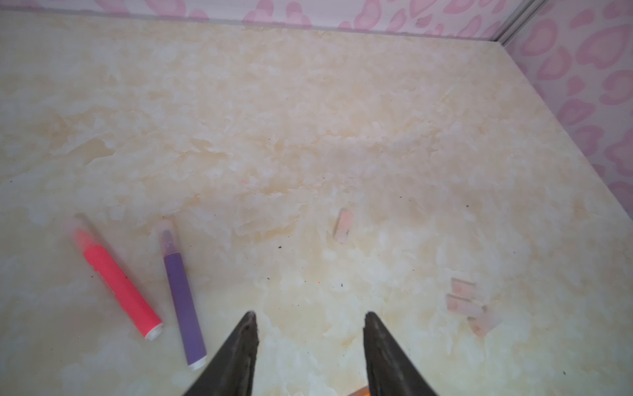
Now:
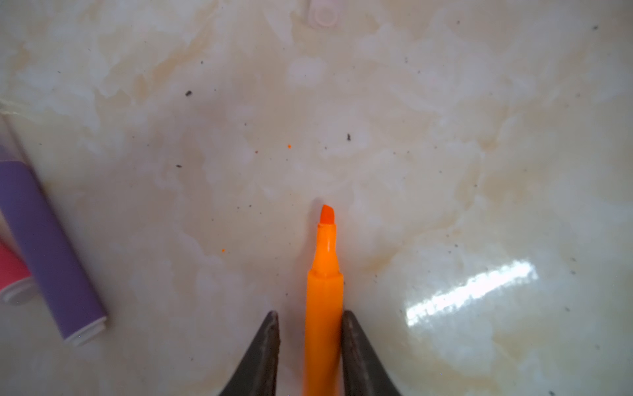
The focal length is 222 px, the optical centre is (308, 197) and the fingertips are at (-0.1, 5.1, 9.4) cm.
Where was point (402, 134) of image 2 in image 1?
[360, 289]
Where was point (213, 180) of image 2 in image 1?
[283, 289]
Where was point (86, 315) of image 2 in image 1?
[200, 353]
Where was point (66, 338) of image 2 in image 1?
[189, 365]
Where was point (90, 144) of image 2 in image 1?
[221, 255]
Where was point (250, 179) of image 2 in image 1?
[300, 293]
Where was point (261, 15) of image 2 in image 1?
[316, 227]
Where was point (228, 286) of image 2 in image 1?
[280, 345]
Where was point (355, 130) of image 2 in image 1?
[344, 282]
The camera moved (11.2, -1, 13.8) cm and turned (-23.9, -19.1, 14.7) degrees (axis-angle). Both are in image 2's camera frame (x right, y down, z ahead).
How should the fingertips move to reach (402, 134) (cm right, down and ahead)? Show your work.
Match in image 1: (360, 289)
Lens distortion: small
Corrected for the turn = (360, 289) rotated by (23.9, 19.1, -14.7) degrees = (454, 171)
Parallax in x = 454 - 402 = 52 px
Pixels from centre = 454 - 308 = 146 px
Depth = (focal length * move right - pixels from centre * move ahead) / parallax = (222 * 11.2 - 146 * 13.8) / 52 = (2486.4 - 2014.8) / 52 = 471.6 / 52 = 9.1 cm
Right of the camera = (x - centre x) * depth / focal length = (402 - 308) * 9.1 / 222 = 3.9 cm
Down from the camera = (y - centre y) * depth / focal length = (134 - 197) * 9.1 / 222 = -2.6 cm
Offset = (right, down, depth) - fingertips = (3.9, -2.6, 9.1) - (-0.1, 5.1, 9.4) = (4.0, -7.7, -0.3) cm
Between the fingers? no
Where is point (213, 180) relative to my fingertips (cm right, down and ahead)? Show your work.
Match in image 1: (283, 289)
Lens distortion: small
Corrected for the turn = (283, 289) rotated by (23.9, 19.1, -14.7) degrees = (369, 187)
Parallax in x = 369 - 213 = 156 px
Pixels from centre = 369 - 308 = 61 px
Depth = (focal length * move right - pixels from centre * move ahead) / parallax = (222 * 11.2 - 61 * 13.8) / 156 = (2486.4 - 841.8) / 156 = 1644.6 / 156 = 10.5 cm
Right of the camera = (x - centre x) * depth / focal length = (213 - 308) * 10.5 / 222 = -4.5 cm
Down from the camera = (y - centre y) * depth / focal length = (180 - 197) * 10.5 / 222 = -0.8 cm
Offset = (right, down, depth) - fingertips = (-4.5, -0.8, 10.5) - (-0.1, 5.1, 9.4) = (-4.4, -5.9, 1.1) cm
Between the fingers? no
